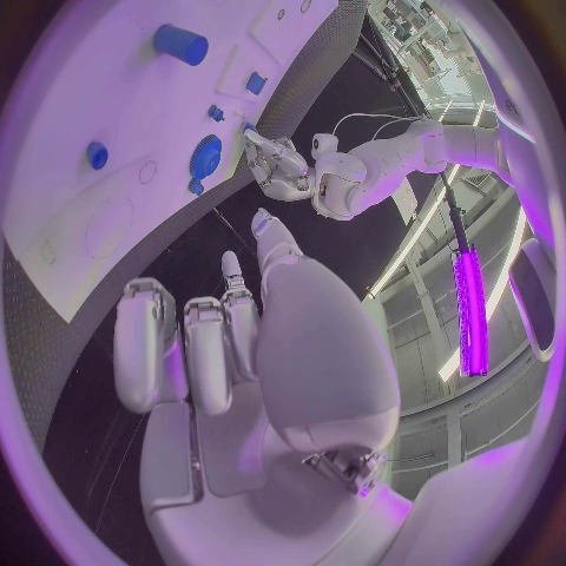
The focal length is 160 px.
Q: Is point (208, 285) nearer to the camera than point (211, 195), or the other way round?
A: Point (211, 195).
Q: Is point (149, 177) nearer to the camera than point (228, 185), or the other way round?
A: Point (149, 177).
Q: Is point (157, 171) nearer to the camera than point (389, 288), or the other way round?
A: Point (157, 171).
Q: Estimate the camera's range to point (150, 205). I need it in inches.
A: 6.1 in.
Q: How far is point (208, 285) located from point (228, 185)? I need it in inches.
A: 19.4 in.
